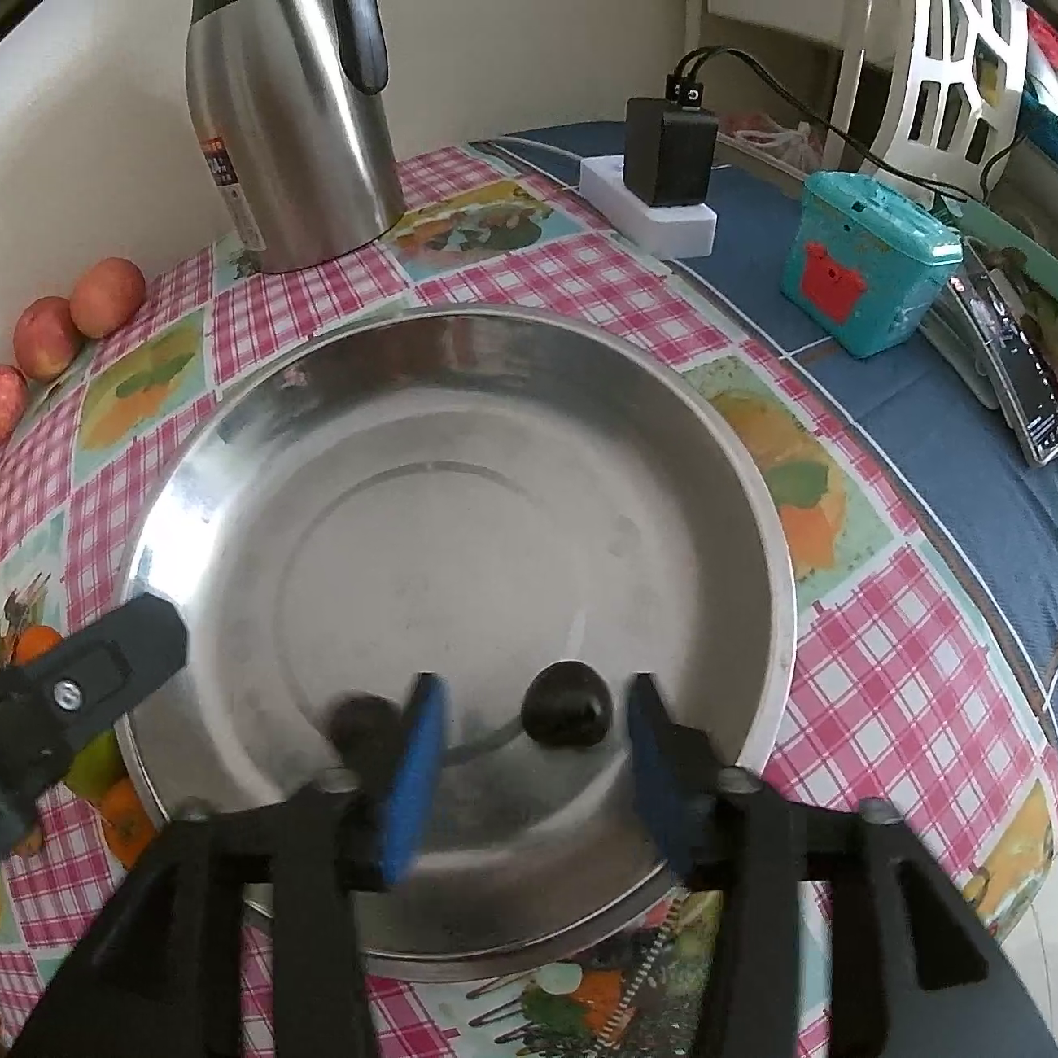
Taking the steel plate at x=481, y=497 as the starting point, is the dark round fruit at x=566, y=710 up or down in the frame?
Down
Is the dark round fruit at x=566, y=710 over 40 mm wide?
No
